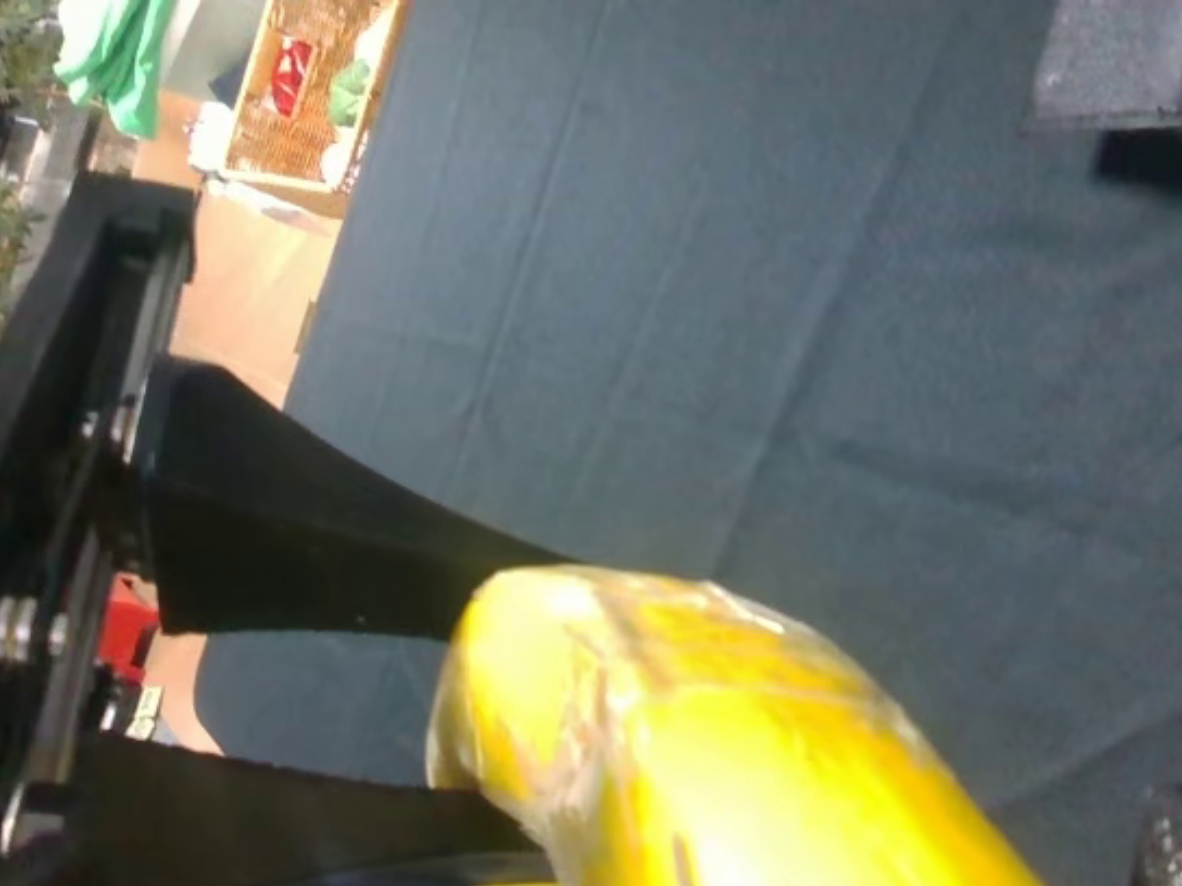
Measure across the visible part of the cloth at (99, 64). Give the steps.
True size: about 11.6 cm
Endpoints: (60, 62), (159, 69)
Size in pixels = sqrt((159 - 60)^2 + (69 - 62)^2) = 99 px
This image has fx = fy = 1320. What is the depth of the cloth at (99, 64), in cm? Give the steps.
Depth = focal length * true size / size in pixels = 1320 * 11.6 / 99 = 154.7 cm
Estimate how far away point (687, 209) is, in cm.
46.9
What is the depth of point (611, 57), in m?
0.531
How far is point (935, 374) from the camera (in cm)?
36.5
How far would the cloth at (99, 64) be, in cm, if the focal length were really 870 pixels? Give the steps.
Depth = focal length * true size / size in pixels = 870 * 11.6 / 99 = 101.9 cm
